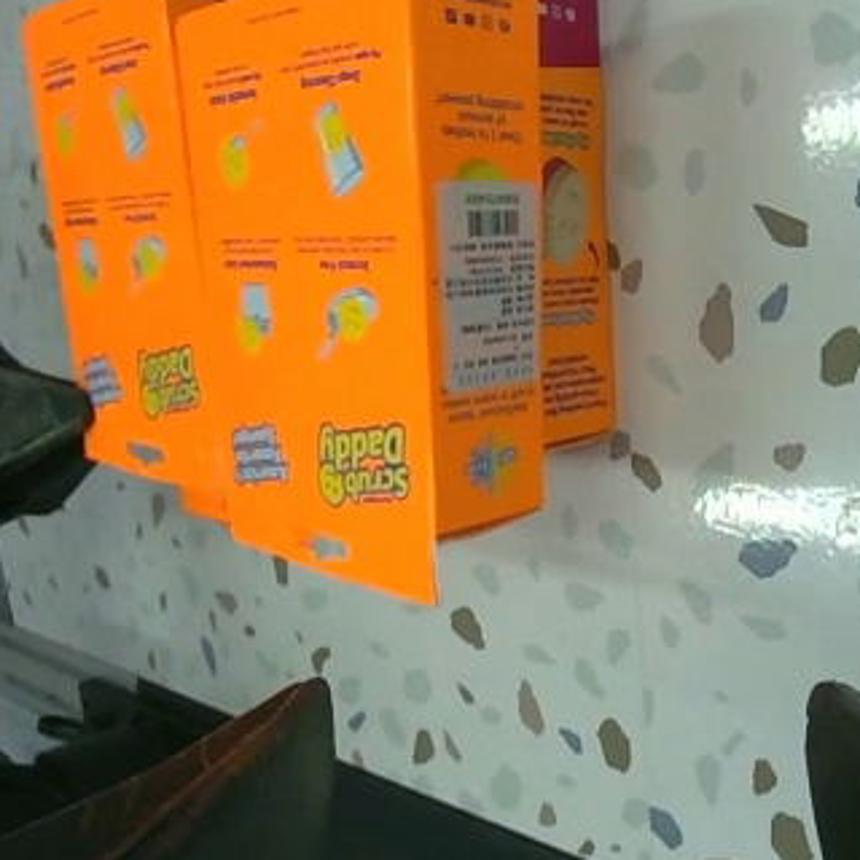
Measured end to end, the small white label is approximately 0.049 m.
